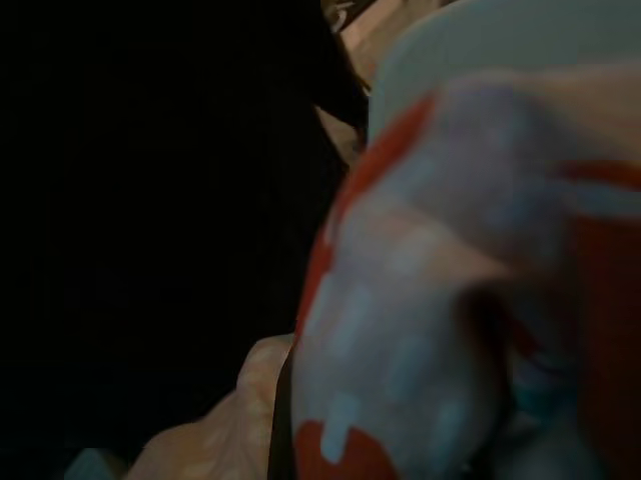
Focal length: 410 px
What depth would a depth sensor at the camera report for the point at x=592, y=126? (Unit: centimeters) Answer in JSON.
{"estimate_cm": 6.1}
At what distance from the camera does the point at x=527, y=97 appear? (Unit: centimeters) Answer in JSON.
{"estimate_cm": 6.4}
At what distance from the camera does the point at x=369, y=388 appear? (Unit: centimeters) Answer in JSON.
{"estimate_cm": 6.3}
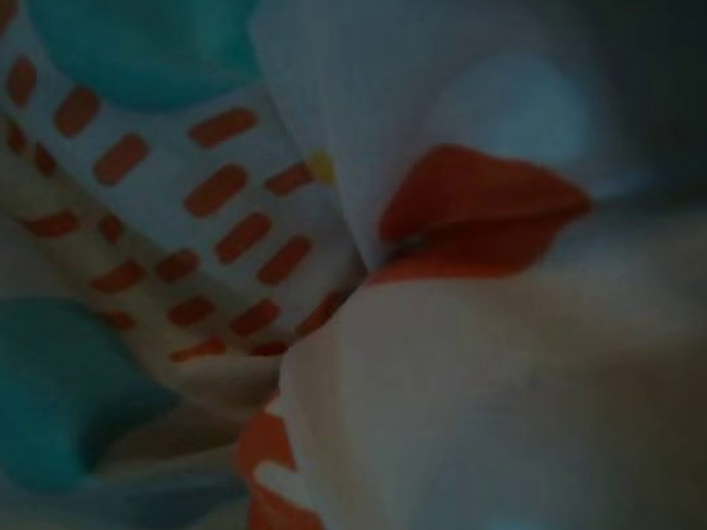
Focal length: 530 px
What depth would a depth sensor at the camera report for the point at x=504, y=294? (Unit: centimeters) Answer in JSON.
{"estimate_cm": 7.4}
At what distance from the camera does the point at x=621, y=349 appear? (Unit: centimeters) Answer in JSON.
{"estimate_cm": 6.5}
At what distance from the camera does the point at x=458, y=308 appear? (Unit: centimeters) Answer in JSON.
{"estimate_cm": 7.5}
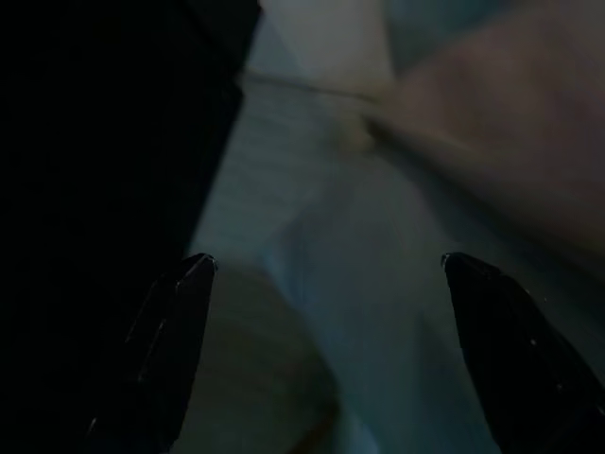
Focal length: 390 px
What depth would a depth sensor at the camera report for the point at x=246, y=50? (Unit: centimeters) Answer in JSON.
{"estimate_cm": 82.0}
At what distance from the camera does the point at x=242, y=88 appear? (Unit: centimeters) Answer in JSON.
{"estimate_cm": 85.2}
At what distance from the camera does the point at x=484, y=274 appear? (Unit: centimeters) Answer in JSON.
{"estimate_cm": 8.2}
